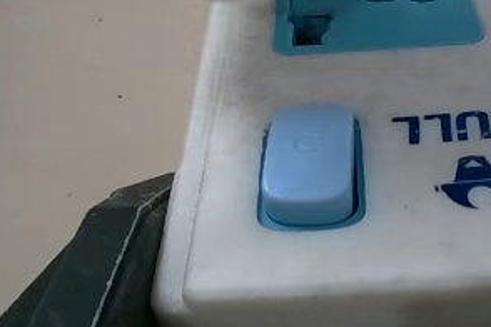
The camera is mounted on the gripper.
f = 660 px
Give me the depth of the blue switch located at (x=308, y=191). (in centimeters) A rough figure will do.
7 cm
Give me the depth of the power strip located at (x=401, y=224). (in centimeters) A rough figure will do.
7 cm
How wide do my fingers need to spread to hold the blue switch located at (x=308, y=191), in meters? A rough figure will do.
0.01 m
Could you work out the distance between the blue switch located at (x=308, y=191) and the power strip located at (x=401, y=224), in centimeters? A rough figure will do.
1 cm
